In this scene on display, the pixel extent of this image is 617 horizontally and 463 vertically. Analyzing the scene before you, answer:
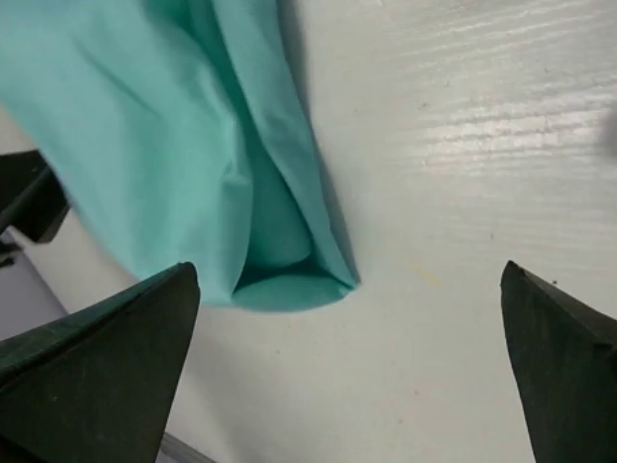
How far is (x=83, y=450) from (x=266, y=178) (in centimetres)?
15.6

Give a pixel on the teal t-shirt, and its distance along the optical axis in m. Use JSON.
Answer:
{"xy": [153, 122], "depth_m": 0.249}

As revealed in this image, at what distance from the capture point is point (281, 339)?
37.1 centimetres

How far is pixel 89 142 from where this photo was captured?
29.0cm

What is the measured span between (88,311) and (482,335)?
6.86 inches

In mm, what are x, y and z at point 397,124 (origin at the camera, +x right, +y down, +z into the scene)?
(34, -40, 197)

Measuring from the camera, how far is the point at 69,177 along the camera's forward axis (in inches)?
13.27

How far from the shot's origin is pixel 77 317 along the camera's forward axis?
11.0cm

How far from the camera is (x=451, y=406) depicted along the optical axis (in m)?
0.282

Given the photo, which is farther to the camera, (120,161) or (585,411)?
(120,161)

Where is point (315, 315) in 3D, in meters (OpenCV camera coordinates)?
(0.005, 0.050, 0.321)

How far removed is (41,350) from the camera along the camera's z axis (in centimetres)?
9.2

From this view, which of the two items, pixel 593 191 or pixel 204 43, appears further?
pixel 204 43

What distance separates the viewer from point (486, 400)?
0.849ft

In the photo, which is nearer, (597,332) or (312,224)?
(597,332)

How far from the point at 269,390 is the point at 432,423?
175mm

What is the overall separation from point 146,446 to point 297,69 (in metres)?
0.149

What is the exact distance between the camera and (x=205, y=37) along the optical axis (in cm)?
20.9
